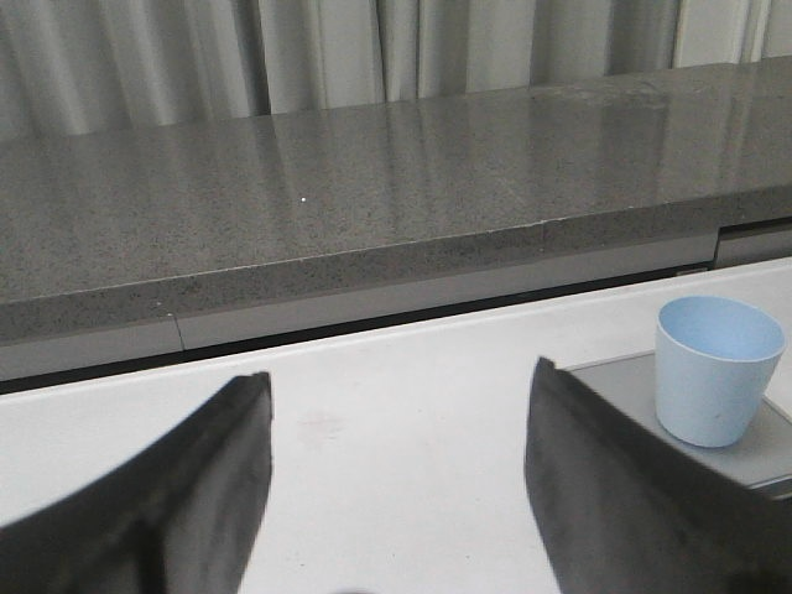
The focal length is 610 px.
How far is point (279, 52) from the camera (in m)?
1.075
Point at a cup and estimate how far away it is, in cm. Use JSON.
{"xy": [719, 347], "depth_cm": 42.3}
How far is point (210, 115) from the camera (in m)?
1.120
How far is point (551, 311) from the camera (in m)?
0.643
